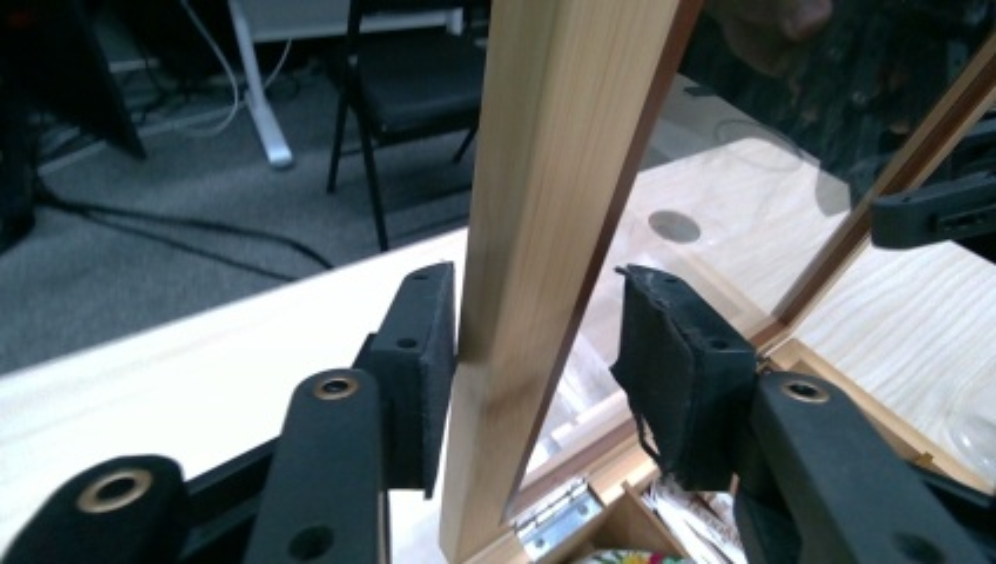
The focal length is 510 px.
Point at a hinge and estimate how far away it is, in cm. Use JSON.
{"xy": [569, 508], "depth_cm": 21.0}
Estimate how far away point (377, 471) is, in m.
0.056
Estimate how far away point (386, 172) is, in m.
1.620
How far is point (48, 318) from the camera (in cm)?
110.2
